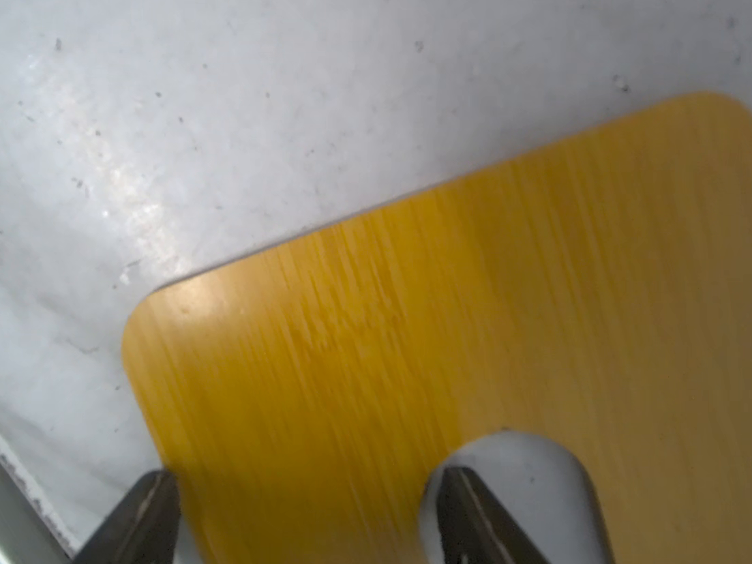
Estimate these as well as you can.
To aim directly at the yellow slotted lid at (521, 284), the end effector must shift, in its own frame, up.
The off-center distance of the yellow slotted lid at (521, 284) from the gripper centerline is 41 mm right.
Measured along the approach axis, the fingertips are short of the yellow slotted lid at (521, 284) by 13 mm.
